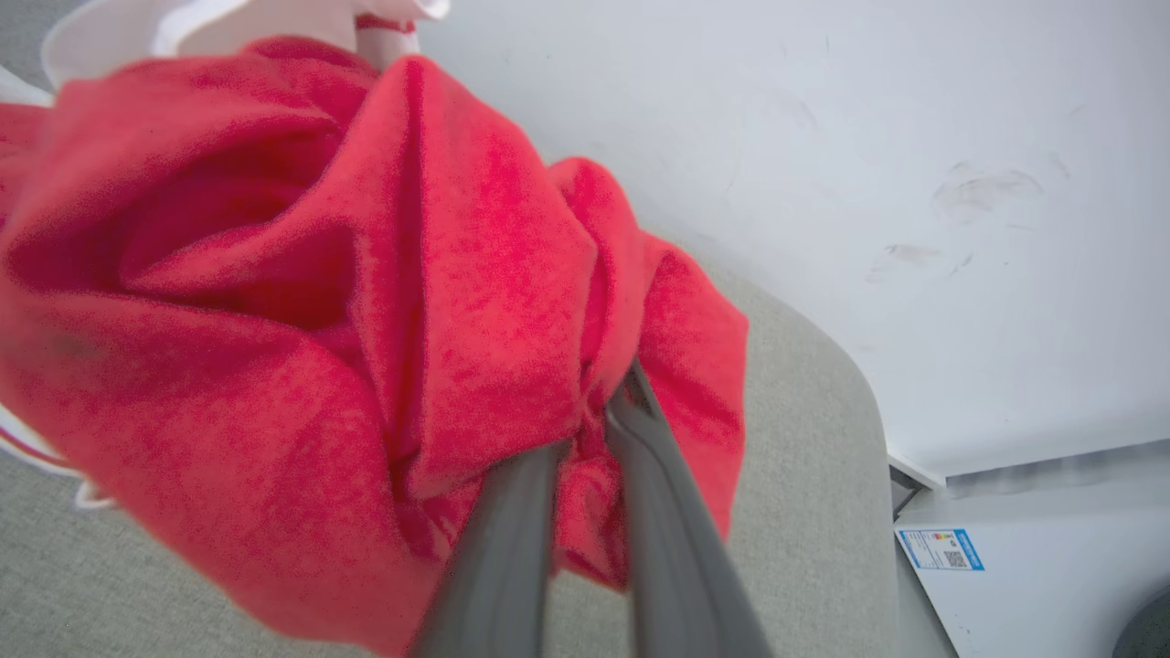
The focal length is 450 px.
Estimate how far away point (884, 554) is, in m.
0.311
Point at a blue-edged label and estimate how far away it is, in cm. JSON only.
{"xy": [940, 549], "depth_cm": 71.4}
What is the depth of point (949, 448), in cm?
72.6
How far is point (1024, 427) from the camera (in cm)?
63.2
